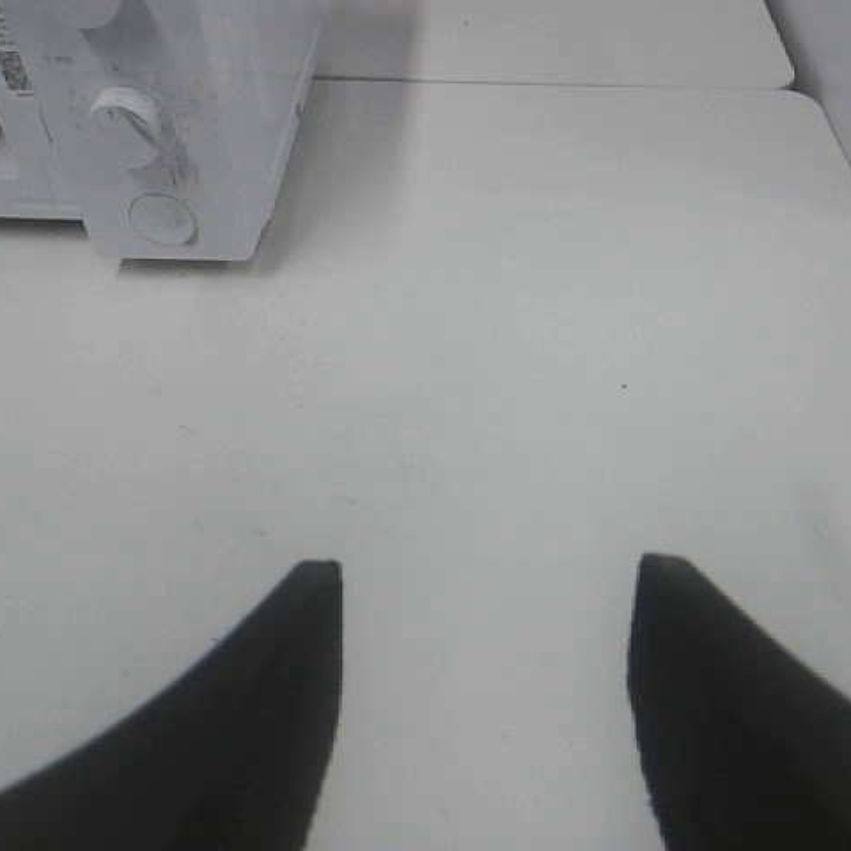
Could you tell me the side and height adjustment to line the gripper up with the knob @ (124, 124)? Tell me briefly.
17.2 cm to the left and 3.8 cm up, roughly.
How much approach distance remains between the fingertips and the round button @ (160, 217)? Tell me briefly.
Roughly 40.8 cm ahead of the tips.
Teleop check — nudging the hand 15 cm forward, would it still be short of the knob @ (124, 124)? Return a boolean.
True
Is the tool tip left of the round button @ (160, 217)? Return a boolean.
False
